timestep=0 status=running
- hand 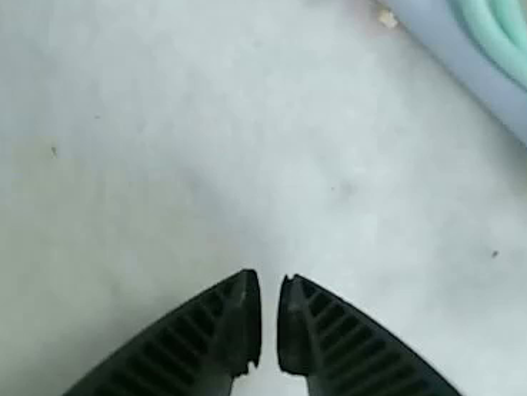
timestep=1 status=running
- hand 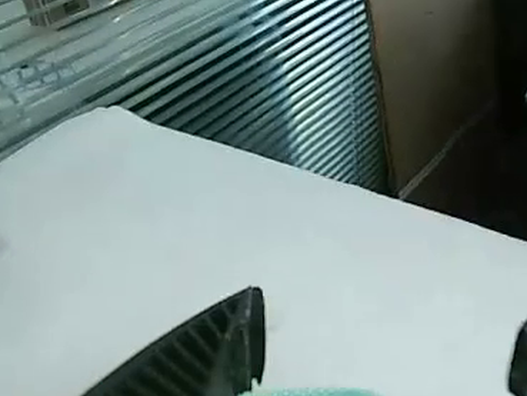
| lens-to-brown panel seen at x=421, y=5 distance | 92.1 centimetres |
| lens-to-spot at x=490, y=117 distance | 117.0 centimetres |
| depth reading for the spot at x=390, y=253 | 51.0 centimetres |
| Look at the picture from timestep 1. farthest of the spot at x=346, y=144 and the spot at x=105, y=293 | the spot at x=346, y=144 |
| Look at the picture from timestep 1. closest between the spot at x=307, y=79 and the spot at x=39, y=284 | the spot at x=39, y=284 |
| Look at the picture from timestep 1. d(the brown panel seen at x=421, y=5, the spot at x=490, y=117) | 34.0 centimetres |
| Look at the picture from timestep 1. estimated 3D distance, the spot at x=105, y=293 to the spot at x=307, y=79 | 60.8 centimetres |
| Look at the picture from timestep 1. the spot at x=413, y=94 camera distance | 98.0 centimetres |
